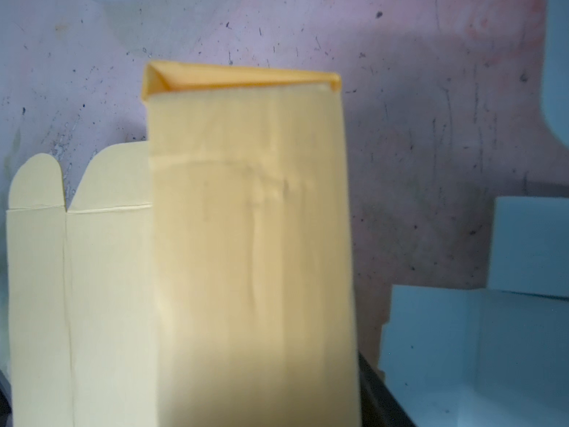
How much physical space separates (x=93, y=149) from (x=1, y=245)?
20.0cm

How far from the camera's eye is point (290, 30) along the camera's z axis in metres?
0.158

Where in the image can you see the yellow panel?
(248,239)

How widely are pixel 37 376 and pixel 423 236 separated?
0.239m

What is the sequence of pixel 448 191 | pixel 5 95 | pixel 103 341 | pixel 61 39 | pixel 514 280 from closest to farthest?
pixel 514 280, pixel 448 191, pixel 103 341, pixel 61 39, pixel 5 95

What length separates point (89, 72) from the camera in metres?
0.241

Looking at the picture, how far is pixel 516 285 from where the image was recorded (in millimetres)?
99

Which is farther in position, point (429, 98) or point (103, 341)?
point (103, 341)

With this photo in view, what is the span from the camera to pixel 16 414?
0.480 ft

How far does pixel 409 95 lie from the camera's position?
0.129 meters

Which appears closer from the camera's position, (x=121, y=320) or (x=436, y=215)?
(x=436, y=215)

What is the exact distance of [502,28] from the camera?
0.380 ft

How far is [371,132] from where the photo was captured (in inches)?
5.31

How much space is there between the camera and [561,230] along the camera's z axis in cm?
9.6

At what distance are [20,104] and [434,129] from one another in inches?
16.94

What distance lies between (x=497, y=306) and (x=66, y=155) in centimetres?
35.9

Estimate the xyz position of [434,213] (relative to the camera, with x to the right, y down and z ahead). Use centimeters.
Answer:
(7.3, 0.0, 12.1)

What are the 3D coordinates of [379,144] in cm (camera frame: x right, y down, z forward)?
(5.0, -3.4, 13.3)
